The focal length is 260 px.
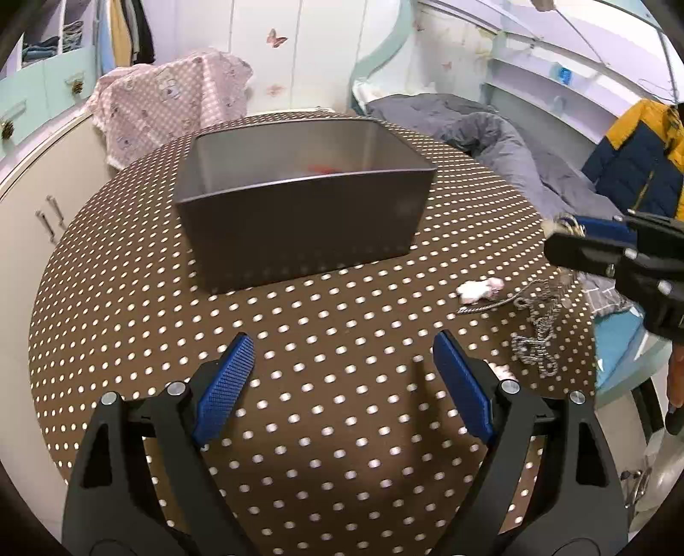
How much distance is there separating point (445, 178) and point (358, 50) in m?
1.568

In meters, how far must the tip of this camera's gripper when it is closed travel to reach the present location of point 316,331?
0.015

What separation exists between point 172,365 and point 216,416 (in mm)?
64

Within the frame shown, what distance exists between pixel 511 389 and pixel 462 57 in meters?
2.191

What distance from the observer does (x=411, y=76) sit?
1434 mm

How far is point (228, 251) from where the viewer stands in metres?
0.127

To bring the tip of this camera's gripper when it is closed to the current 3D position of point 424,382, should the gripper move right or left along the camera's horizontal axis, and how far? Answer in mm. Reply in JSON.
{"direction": "right", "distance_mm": 42}

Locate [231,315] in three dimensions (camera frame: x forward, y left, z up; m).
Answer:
(0.137, 0.062, -0.028)

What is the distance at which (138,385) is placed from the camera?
0.098m

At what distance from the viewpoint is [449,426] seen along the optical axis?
0.346 feet

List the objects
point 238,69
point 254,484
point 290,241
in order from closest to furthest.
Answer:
point 254,484 < point 290,241 < point 238,69

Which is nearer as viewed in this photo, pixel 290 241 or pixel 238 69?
pixel 290 241

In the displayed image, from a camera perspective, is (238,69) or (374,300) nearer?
(374,300)

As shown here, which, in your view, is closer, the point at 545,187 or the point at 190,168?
the point at 190,168

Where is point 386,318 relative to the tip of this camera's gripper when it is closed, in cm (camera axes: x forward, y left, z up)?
(1.6, -2.5, 0.5)

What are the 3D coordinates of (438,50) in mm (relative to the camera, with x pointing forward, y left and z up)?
(1297, -665, 1499)

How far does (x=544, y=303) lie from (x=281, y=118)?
419 mm

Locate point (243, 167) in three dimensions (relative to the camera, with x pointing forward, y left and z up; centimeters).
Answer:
(18.4, 7.6, 7.6)

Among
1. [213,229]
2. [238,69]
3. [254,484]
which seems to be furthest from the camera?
[238,69]

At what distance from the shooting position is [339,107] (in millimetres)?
1525

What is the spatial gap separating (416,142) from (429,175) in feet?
0.835

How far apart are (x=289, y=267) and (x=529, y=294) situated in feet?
0.584

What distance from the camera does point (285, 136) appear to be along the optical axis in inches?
7.00

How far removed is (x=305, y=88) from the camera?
1364mm

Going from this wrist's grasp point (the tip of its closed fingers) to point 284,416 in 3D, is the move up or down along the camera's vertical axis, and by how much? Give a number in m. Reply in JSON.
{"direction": "down", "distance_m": 0.034}

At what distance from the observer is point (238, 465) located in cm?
8.5

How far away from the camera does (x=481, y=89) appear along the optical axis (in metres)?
1.572
